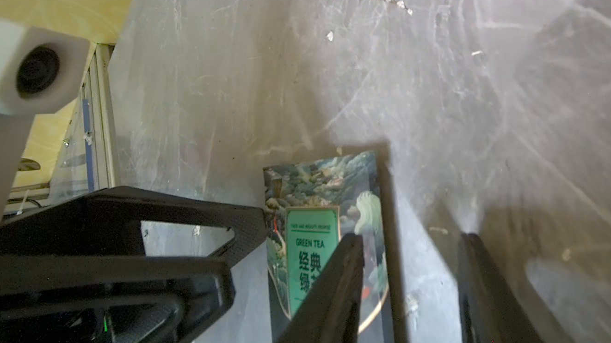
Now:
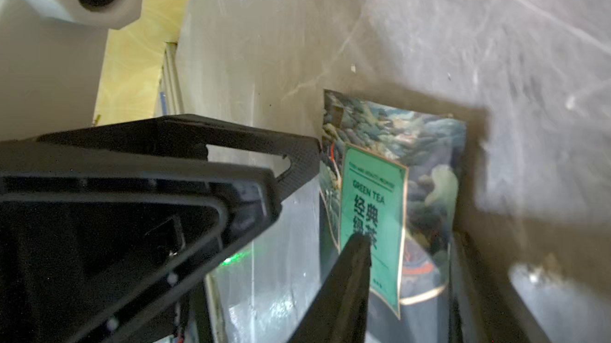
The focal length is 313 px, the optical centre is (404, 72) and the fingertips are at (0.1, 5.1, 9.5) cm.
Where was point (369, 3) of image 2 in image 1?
[364, 89]
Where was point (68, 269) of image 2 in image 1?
out of view
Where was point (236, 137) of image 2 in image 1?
[177, 212]
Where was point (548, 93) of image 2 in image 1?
[545, 239]
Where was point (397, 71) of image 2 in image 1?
[389, 169]
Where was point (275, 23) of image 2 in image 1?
[247, 71]
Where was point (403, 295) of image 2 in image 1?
out of view
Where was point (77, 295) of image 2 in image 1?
out of view
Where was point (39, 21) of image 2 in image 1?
out of view
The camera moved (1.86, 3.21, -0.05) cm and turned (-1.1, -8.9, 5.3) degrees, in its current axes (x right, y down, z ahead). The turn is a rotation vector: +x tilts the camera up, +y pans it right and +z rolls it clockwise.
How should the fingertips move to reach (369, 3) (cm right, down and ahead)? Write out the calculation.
Same point in image 1: (364, 89)
Lens distortion: small
Corrected for the turn = (364, 89) rotated by (1.1, 8.9, -5.3) degrees = (414, 84)
Disparity in y = 84 - 3 = 81 px
Pixels from centre = 84 - 72 = 12 px
Depth = (focal length · move down - pixels from centre · move ahead) / disparity = (313 · 3.21 - 12 · (-0.05)) / 81 = (1004.73 - (-0.6)) / 81 = 1005.33 / 81 = 12.4 cm
Right of the camera ≈ -1.4 cm
Down from the camera ≈ -2.5 cm
From the fingertips = (right, down, depth) - fingertips = (-1.4, -2.5, 12.4) - (0.1, 5.1, 9.5) = (-1.5, -7.6, 2.9) cm
Would closing now pinch that exact spot? no
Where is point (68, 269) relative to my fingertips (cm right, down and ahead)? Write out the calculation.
Same point in image 1: out of view, so can't triangulate
Estimated depth ≈ 9.6 cm
Right of the camera ≈ -10.3 cm
Down from the camera ≈ 5.6 cm
From the fingertips = (right, down, depth) - fingertips = (-10.3, 5.6, 9.6) - (0.1, 5.1, 9.5) = (-10.4, 0.5, 0.1) cm
Would closing now pinch that exact spot? no
